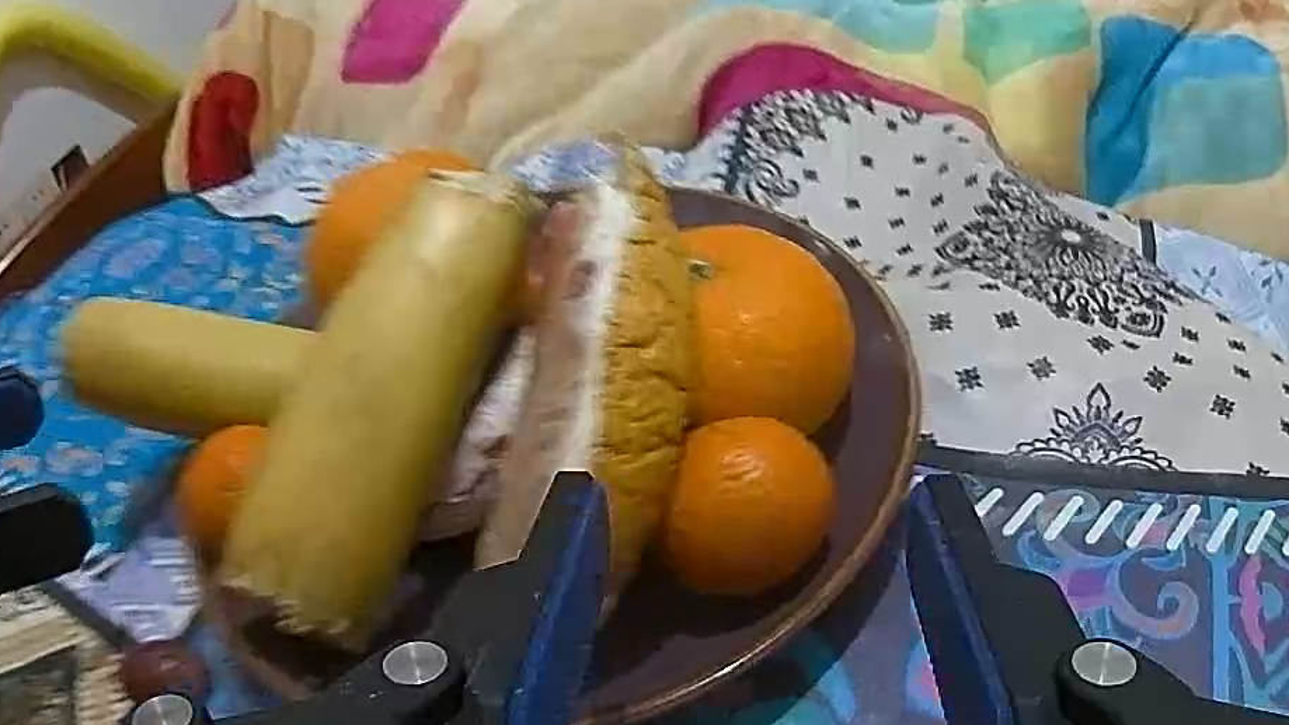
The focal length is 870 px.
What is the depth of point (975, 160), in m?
0.34
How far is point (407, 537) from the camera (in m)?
0.16
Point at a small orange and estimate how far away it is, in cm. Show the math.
Position in the image: (756, 497)
Opposite edges: (728, 595), (772, 418)
Size in pixels = √((772 − 728)² + (595 − 418)²) = 182 px
Real size ≈ 3.5 cm
Distance from the camera = focal length × real size / size in pixels = 870 × 3.5 / 182 = 16.7 cm
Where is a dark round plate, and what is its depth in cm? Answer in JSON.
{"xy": [671, 642], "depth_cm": 16.3}
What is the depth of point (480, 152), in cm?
48.2
